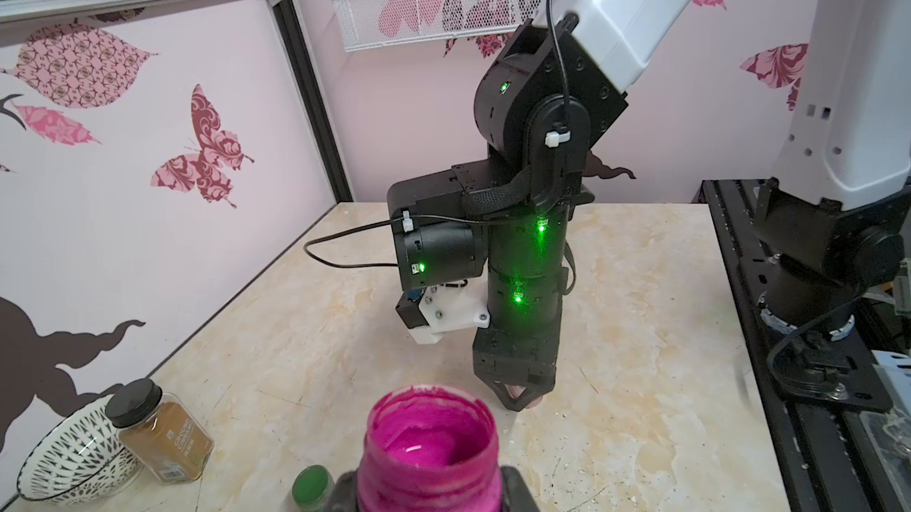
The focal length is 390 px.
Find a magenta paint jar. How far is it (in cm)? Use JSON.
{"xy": [426, 478], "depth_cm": 7.1}
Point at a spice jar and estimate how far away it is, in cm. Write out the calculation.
Position in the image: (165, 437)
Endpoints: (119, 389), (201, 472)
Apparent span = sqrt((201 - 119)^2 + (472 - 389)^2) = 117 px
Real span: about 11.1 cm
Distance = focal length * real span / apparent span = 390 * 11.1 / 117 = 37.0 cm
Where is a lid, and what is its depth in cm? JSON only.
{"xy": [135, 401], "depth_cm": 35.1}
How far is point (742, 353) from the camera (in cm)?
38.5
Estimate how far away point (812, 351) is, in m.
0.35
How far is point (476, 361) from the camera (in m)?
0.32
